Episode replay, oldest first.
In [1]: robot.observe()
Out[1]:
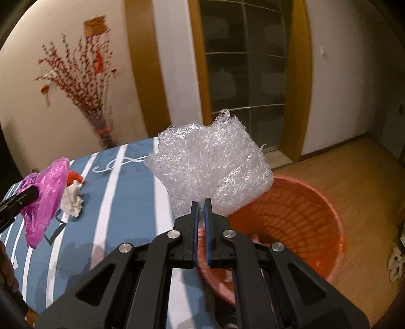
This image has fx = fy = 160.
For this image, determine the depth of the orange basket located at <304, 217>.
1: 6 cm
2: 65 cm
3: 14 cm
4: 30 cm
4
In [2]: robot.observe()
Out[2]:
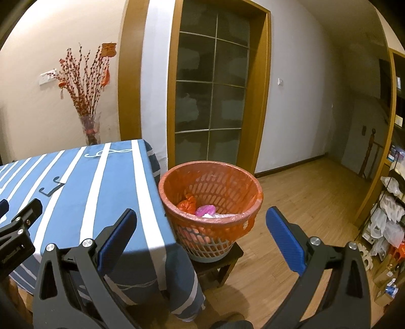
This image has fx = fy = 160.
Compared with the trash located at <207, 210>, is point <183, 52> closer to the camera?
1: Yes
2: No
2
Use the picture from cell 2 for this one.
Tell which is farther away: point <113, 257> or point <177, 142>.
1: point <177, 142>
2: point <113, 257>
1
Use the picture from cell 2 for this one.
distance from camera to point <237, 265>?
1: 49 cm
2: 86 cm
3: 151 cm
2
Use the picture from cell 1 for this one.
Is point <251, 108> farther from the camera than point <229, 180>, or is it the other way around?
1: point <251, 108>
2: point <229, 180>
1
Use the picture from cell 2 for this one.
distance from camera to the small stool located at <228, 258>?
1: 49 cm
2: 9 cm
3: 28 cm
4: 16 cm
1
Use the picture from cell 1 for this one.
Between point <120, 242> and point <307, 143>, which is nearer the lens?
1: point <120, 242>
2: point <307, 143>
1
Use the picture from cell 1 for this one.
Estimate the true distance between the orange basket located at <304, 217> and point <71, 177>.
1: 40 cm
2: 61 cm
2
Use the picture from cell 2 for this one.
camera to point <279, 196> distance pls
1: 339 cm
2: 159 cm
2
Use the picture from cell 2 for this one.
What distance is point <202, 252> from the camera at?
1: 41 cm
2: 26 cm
1
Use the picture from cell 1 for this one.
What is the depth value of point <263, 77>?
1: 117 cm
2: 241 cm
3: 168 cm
1
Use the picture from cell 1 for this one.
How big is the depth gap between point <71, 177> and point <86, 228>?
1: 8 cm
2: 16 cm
1
